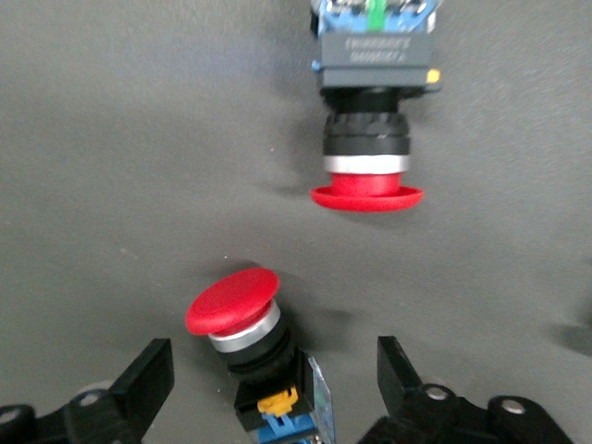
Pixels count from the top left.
Pick the farther one: pixel <44, 314> or the tilted red-capped button near <233, 300>. Answer in JSON. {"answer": "pixel <44, 314>"}
depth from camera for pixel <524, 113>
(in inches) Answer in JSON. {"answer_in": 5.3}
Distance from the tilted red-capped button near <233, 300> to pixel <12, 198> in inches? Answer in JSON. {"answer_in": 4.1}
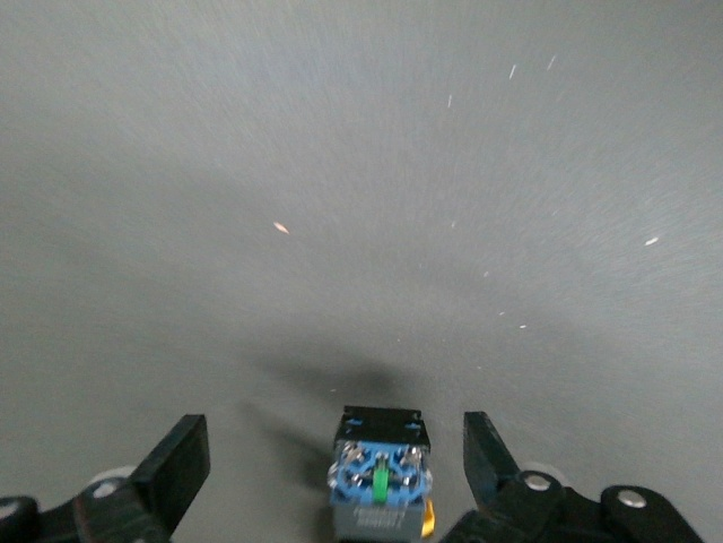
Pick the farther one: the blue-bodied switch near <382, 470> or pixel <296, 386>. Answer in JSON. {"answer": "pixel <296, 386>"}
depth from camera for pixel <460, 296>
(in inches) Answer in JSON. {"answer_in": 7.0}
Distance from pixel <369, 188> to pixel <348, 520> in inches? Answer in JSON. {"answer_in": 4.9}
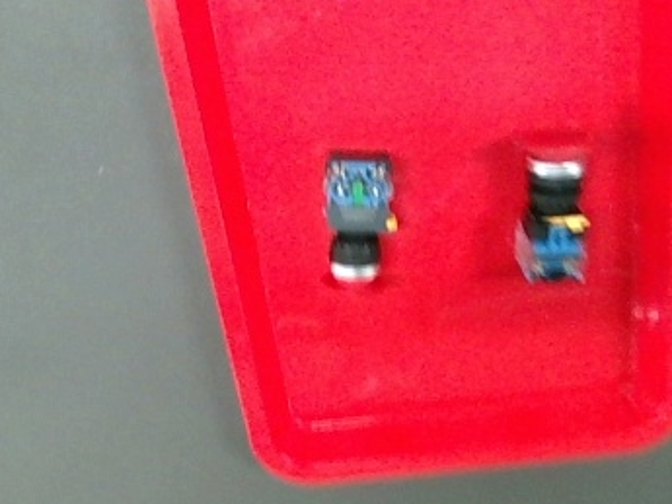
Pick the farther one: pixel <232, 497> or the red tray near <452, 32>. Answer in JSON. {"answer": "pixel <232, 497>"}
depth from camera for pixel <121, 337>
(in inches) Answer in JSON. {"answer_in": 18.4}
Distance from pixel <191, 203> to the red tray near <452, 32> in inches? Answer in JSON. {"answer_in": 6.7}
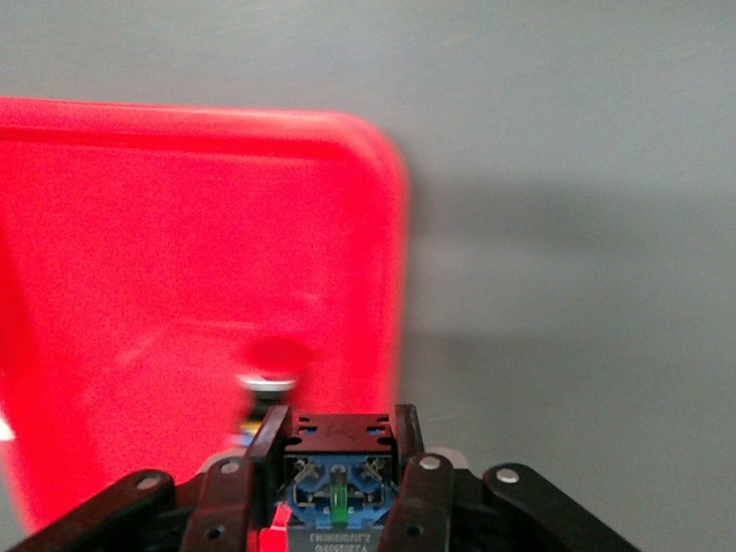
Pick the farther one: pixel <90, 217> or pixel <120, 41>. Answer in JSON. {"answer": "pixel <90, 217>"}
depth from camera for pixel <166, 236>
(in inches) Answer in JSON. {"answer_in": 10.3}
Distance from pixel <120, 41> to the red-capped button near <270, 373> in inches? Answer in JSON. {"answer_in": 7.5}
